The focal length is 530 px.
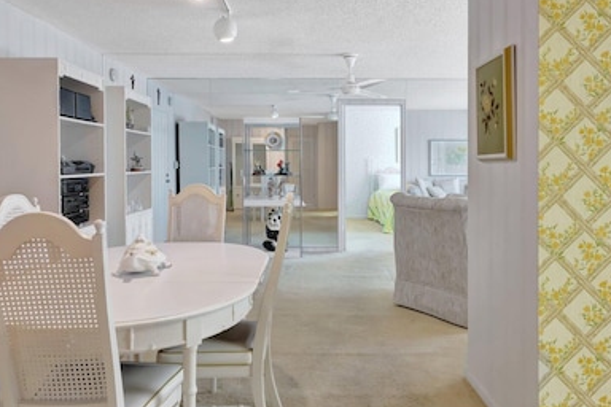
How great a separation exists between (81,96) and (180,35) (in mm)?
1171

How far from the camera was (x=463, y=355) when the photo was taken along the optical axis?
3.35 meters

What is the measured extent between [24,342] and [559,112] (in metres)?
1.98

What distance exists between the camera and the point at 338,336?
3699 millimetres

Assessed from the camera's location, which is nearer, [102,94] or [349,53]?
[102,94]

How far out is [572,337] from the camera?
2.06 metres

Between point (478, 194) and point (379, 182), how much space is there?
6342mm

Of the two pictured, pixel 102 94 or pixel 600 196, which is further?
pixel 102 94

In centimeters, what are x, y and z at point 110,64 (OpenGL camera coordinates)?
(-219, 157, -584)

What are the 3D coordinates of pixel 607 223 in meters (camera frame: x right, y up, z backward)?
(1.17, -0.07, -2.05)

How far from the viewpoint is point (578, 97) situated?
2.02 metres

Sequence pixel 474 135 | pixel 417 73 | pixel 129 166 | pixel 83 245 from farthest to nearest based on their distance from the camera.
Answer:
pixel 417 73 → pixel 129 166 → pixel 474 135 → pixel 83 245

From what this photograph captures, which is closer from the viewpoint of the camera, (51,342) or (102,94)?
(51,342)

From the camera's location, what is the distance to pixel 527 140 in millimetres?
2121

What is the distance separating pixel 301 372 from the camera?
3.05 m

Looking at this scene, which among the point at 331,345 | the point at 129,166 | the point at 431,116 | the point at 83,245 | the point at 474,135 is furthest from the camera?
the point at 431,116

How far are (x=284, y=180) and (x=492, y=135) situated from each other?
16.0 feet

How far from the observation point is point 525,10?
2100mm

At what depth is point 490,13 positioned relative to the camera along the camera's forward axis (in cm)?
251

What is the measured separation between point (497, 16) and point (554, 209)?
38.7 inches

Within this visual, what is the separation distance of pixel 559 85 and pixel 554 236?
581mm

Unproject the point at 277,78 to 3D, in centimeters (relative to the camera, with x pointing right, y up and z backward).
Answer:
(-37, 167, -693)

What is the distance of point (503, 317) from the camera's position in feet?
7.88
